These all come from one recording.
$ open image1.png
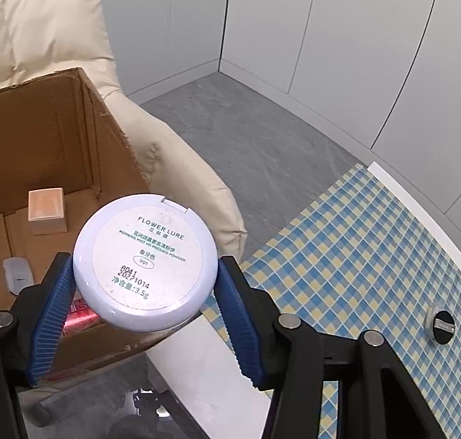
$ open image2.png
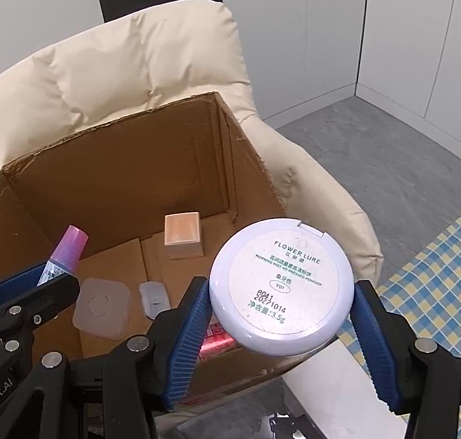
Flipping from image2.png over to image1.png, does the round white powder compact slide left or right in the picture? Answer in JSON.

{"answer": "left"}

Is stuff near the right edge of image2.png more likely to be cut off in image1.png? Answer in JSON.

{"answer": "no"}

